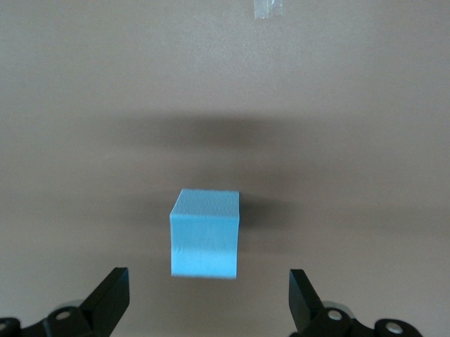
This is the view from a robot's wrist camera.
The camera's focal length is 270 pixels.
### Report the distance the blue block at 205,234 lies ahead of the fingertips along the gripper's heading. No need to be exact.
The blue block at 205,234 lies ahead of the gripper tips, along the gripper axis, by 7 cm.

